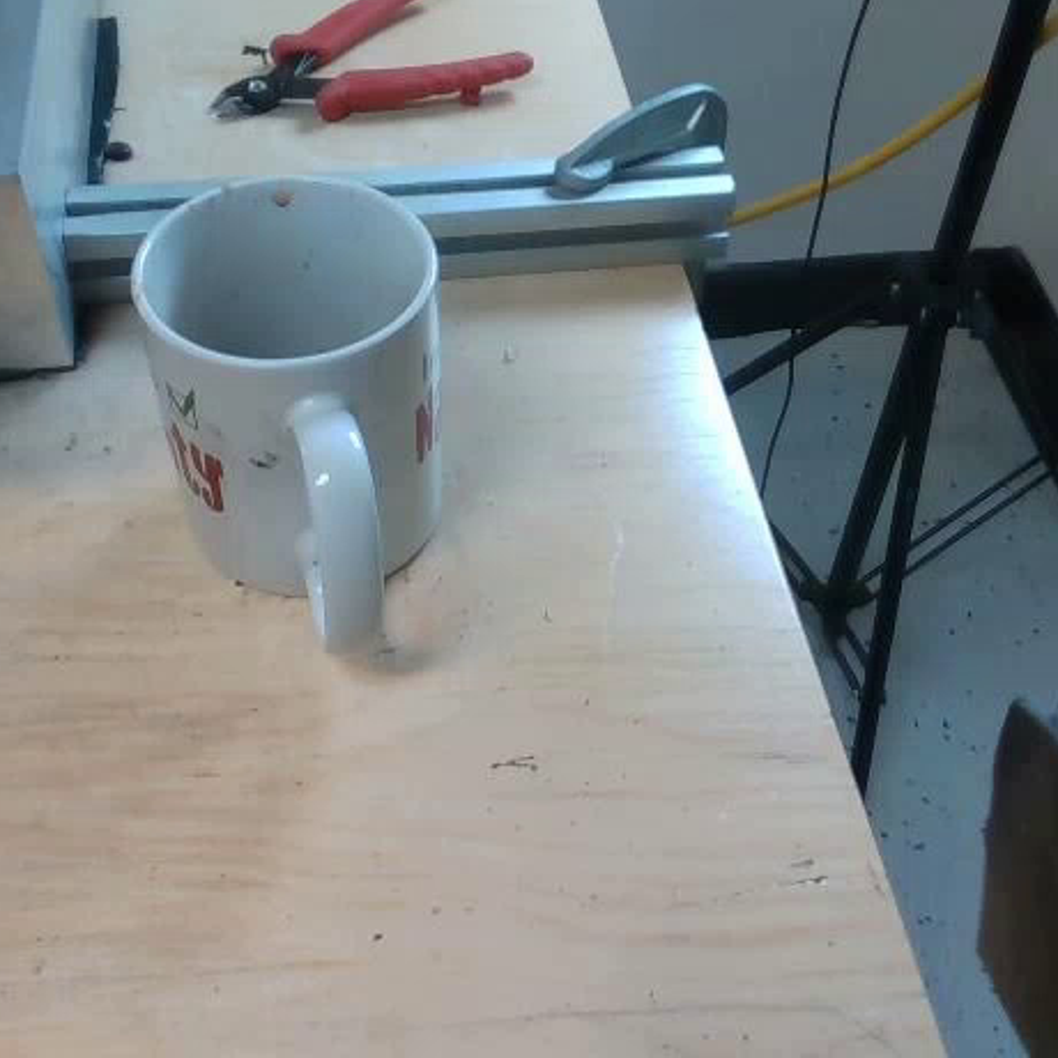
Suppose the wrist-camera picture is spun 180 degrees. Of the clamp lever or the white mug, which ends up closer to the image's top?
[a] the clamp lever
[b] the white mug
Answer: [b] the white mug
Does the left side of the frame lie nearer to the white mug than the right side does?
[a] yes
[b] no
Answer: [a] yes
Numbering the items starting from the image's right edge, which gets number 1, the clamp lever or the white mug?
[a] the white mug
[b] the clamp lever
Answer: [b] the clamp lever
